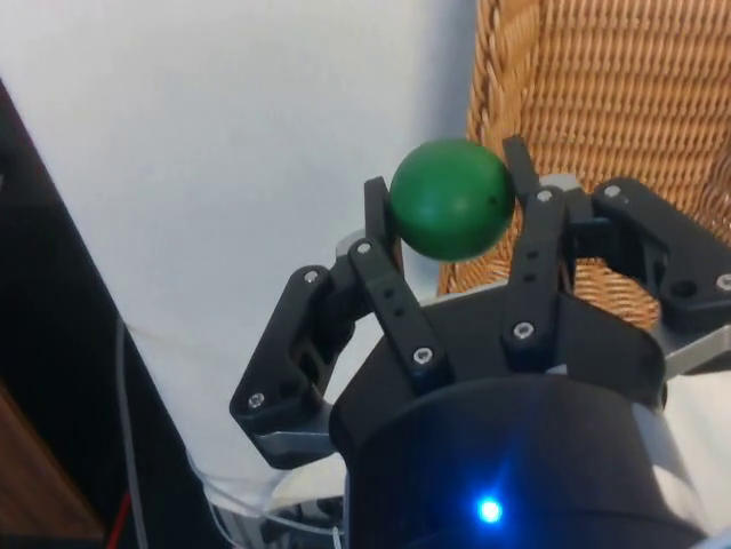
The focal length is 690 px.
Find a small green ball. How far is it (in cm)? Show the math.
Pixel: (450, 198)
Edges: (394, 219), (509, 180)
Size in pixels = √((509 − 394)² + (219 − 180)²) = 121 px
True size ≈ 3.5 cm
Distance from the camera = focal length × true size ÷ size in pixels = 690 × 3.5 ÷ 121 = 20.0 cm
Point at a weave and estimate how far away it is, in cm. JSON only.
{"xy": [604, 102], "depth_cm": 40.3}
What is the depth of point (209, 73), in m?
0.429
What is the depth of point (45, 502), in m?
0.945
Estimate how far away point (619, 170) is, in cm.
43.4
